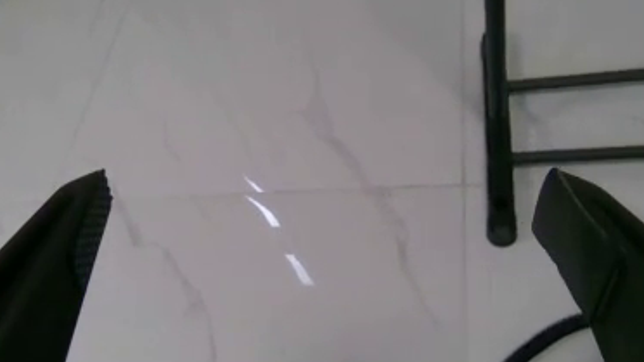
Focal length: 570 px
Prompt: Along the viewing direction, how far away is the point at x=397, y=206 (inches)? Format: JSON
Response: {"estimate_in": 35.7}

Prompt: Between the point at x=423, y=177 and the point at x=397, y=206, what's the distance (inches)? Format: JSON
Response: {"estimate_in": 2.6}

Prompt: the depth at the point at x=421, y=174 (inches)? Format: JSON
Response: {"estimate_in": 36.6}

Prompt: Which has more distance from the camera: the point at x=454, y=23 or the point at x=586, y=90? Format: JSON
Response: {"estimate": "point at x=454, y=23"}

Prompt: Give an estimate of the distance between the point at x=586, y=90 and the point at x=494, y=101. Answer in inches. Format: JSON
Response: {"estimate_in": 7.2}

Prompt: Tell me how far into the scene the point at x=44, y=44 sits, measured from the camera. Answer in inches. Format: JSON
Response: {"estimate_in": 54.4}

